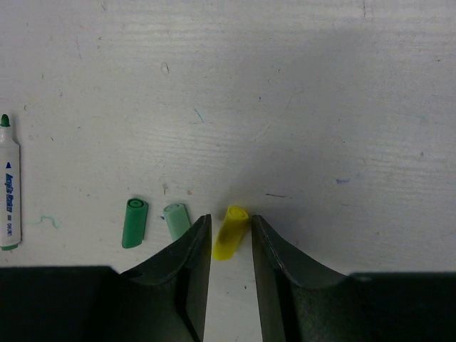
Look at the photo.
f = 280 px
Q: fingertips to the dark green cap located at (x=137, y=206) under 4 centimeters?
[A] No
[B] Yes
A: [A] No
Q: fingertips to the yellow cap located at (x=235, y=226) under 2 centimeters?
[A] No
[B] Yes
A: [B] Yes
